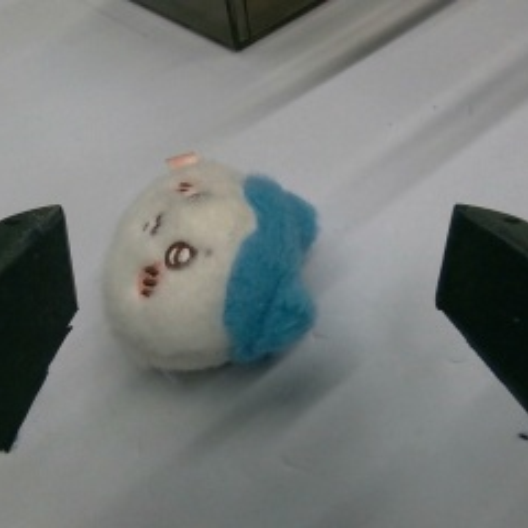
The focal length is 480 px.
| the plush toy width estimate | 5.1 centimeters |
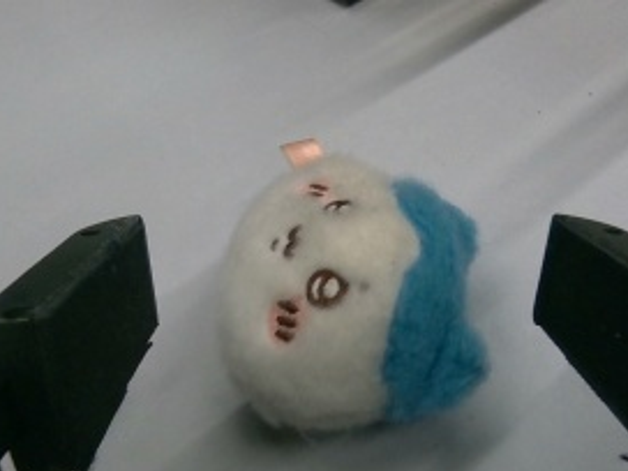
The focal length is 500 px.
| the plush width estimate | 5.0 centimeters |
